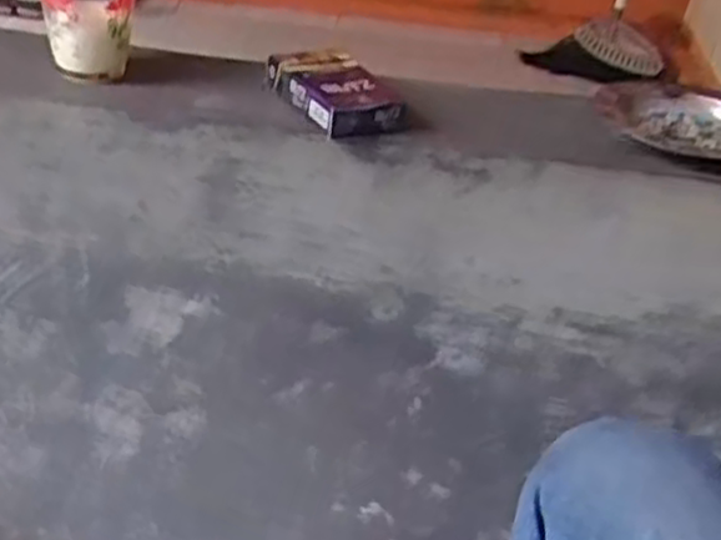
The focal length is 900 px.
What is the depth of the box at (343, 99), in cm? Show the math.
Edges: (282, 54), (379, 133)
Actual size ≈ 8.2 cm
Size in the image = √((379 - 282)² + (133 - 54)²) = 125 px
Distance = focal length · actual size / size in the image = 900 · 8.2 / 125 = 59.0 cm
